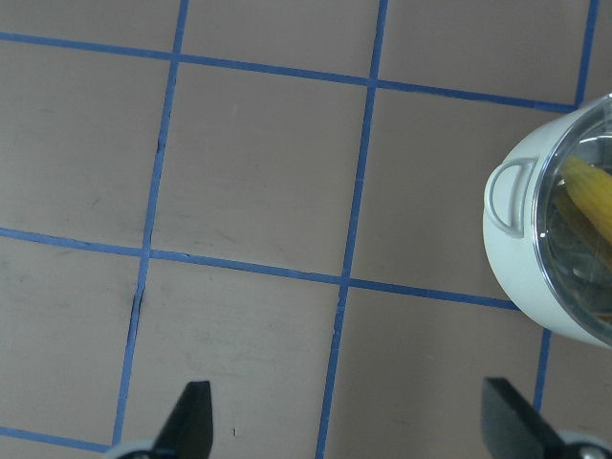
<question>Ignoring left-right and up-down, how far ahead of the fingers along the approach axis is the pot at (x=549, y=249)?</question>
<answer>23.1 cm.</answer>
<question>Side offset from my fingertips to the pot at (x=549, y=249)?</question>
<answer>Right: 19.9 cm.</answer>
